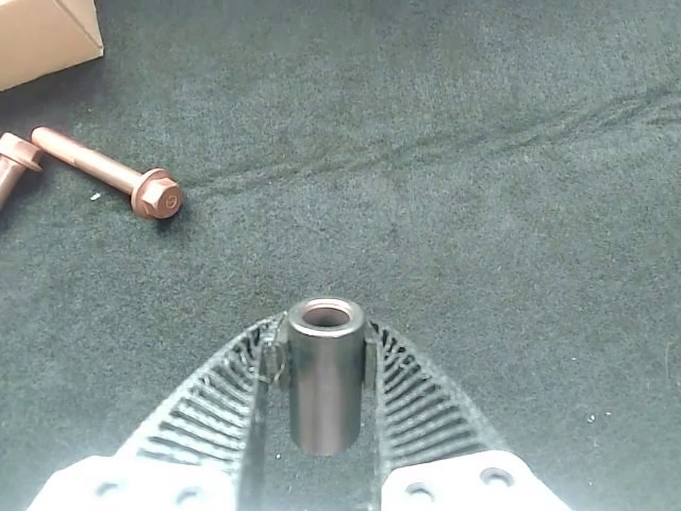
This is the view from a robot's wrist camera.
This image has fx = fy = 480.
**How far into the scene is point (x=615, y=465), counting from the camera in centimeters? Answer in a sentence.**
The range from the camera to point (x=615, y=465) is 16.2 cm.

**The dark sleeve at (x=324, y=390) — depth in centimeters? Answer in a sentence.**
Relative to the camera, the dark sleeve at (x=324, y=390) sits at a depth of 12.0 cm.

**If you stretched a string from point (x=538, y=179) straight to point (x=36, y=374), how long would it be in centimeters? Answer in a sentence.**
The estimated distance from point (x=36, y=374) to point (x=538, y=179) is 21.4 cm.

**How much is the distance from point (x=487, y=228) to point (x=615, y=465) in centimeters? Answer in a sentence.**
The real-world distance between point (x=487, y=228) and point (x=615, y=465) is approximately 9.2 cm.

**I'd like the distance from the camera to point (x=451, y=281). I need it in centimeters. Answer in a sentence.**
The depth of point (x=451, y=281) is 18.5 cm.

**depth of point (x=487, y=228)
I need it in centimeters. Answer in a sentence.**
From the viewpoint of this photo, point (x=487, y=228) is 18.9 cm away.

